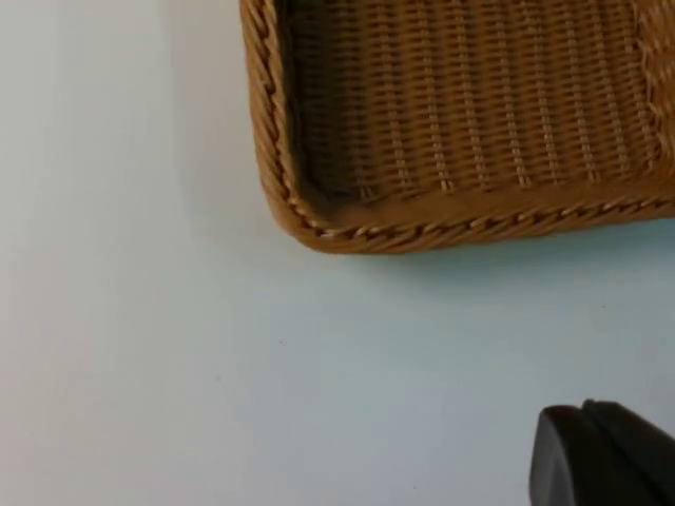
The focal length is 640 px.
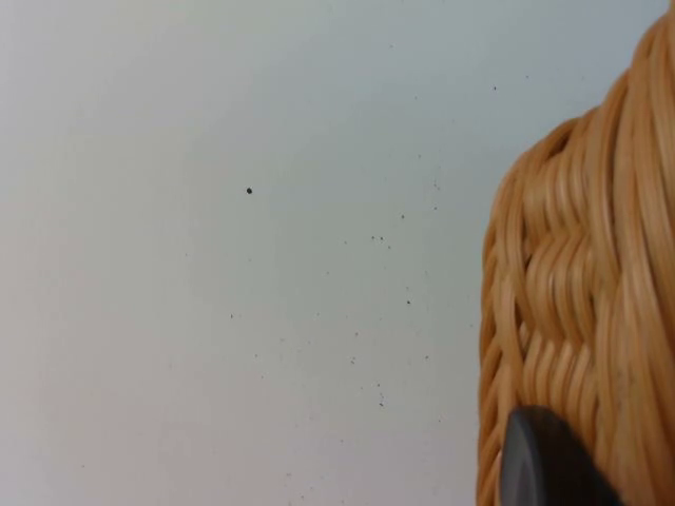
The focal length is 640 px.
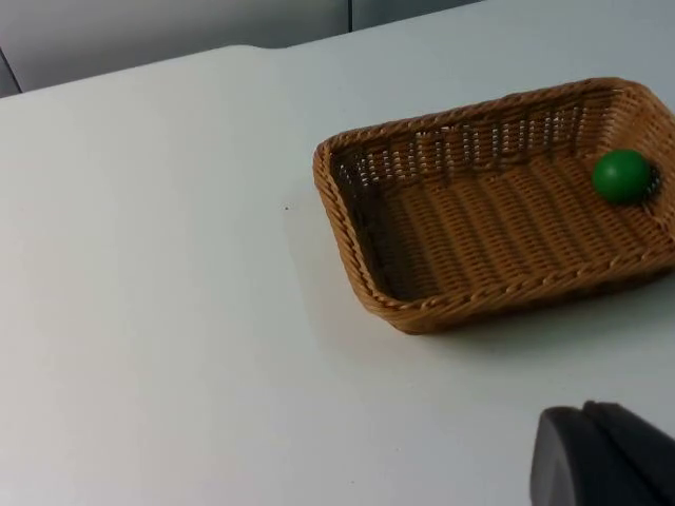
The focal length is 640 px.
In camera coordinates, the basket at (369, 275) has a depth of 45.5 cm.
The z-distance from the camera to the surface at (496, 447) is 43.2 cm.
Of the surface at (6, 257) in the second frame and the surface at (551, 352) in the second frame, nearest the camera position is the surface at (551, 352) in the second frame.
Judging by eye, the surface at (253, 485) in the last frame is 41.7 cm from the camera.
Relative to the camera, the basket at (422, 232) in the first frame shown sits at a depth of 31.5 cm.
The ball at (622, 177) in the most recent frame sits 52.7 cm from the camera.
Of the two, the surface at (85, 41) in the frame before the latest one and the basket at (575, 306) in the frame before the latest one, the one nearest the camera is the basket at (575, 306) in the frame before the latest one.
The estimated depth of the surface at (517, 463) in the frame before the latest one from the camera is 11.0 cm.
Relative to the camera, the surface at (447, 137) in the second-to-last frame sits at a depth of 34.0 cm.
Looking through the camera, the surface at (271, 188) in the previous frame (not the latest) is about 28.5 cm away.
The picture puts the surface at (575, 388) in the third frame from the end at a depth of 40.4 cm.
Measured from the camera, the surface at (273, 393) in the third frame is 45.8 cm away.
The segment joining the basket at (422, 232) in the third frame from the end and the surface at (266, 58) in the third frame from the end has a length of 11.3 cm.
